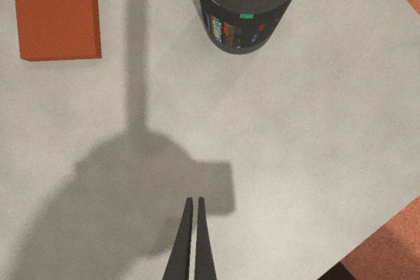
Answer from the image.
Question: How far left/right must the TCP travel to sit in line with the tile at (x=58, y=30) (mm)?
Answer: Left: 93 mm

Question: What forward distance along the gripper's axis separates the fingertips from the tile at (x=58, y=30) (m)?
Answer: 0.080 m

